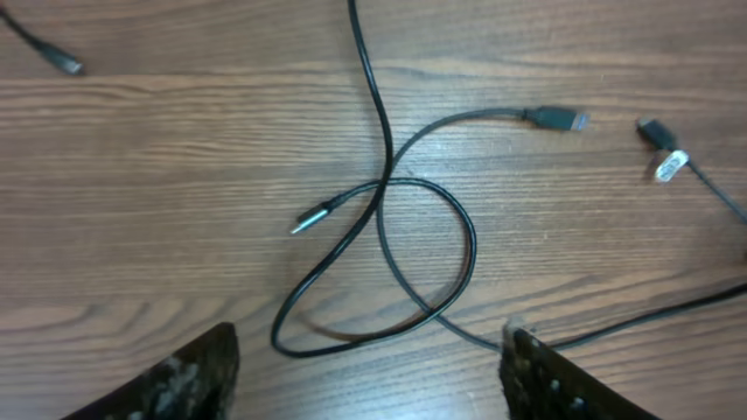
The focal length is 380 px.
(1) how much do we translate the arm in the plane perpendicular to the gripper's axis to target the small plug located at column 551, row 117
In m, please. Digits only. Count left and down as positive.
Solution: (-0.125, -0.014)
(2) The gripper tips — how far from the white tag located at column 675, row 161 in m? Digits only.
Solution: 0.280
(3) How far must the end effector move forward until its tips are level with the small plug located at column 551, row 117 in m? Digits only.
Solution: 0.198
